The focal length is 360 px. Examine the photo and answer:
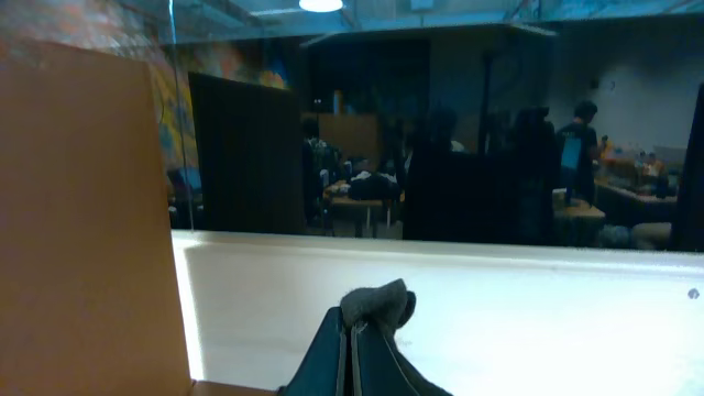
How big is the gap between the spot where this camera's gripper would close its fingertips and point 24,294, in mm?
601

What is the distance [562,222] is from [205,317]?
2.674 feet

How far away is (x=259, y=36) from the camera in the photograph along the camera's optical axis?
71.7 centimetres

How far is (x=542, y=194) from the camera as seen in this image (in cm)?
66.8

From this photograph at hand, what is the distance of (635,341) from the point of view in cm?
68.4

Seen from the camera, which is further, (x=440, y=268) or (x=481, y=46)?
(x=440, y=268)

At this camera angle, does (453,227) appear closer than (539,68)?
No

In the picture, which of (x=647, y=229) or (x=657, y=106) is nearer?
(x=657, y=106)

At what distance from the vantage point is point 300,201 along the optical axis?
77.5 centimetres

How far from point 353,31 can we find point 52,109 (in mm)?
501

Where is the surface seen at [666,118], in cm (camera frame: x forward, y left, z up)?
(60.1, -53.2, 13.7)

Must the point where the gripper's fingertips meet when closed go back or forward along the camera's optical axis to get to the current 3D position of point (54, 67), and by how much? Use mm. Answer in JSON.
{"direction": "forward", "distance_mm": 407}

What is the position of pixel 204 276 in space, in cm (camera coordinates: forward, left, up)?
(83.3, 34.9, -18.2)

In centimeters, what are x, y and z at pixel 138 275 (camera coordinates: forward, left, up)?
(68.5, 41.6, -14.8)

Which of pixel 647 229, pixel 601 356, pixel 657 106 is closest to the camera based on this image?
pixel 657 106

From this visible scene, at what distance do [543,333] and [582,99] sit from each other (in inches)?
17.96

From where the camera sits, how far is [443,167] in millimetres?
695

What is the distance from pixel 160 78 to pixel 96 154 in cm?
27.5

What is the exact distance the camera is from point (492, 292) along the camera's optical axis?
714mm

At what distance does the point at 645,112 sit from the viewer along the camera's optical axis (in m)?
0.605

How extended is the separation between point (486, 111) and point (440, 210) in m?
0.206

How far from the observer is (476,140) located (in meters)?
0.671

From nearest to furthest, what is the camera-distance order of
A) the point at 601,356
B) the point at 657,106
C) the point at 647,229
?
the point at 657,106 → the point at 647,229 → the point at 601,356

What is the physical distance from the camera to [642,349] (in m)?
0.684

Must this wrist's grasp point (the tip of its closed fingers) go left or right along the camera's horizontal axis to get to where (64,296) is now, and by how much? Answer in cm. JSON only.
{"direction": "left", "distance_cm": 44.0}

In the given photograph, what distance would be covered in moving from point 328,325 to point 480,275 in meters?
0.692

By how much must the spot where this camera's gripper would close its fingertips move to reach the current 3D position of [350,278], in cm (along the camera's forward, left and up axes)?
(67.0, 0.5, -13.7)
